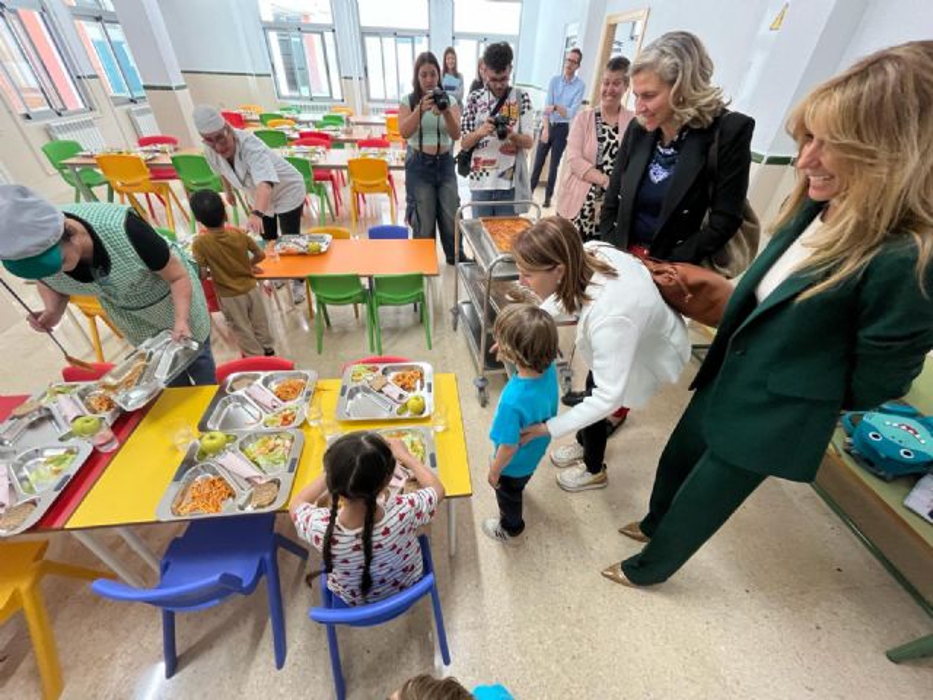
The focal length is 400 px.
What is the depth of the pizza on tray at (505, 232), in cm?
289.1
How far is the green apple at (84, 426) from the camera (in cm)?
144.5
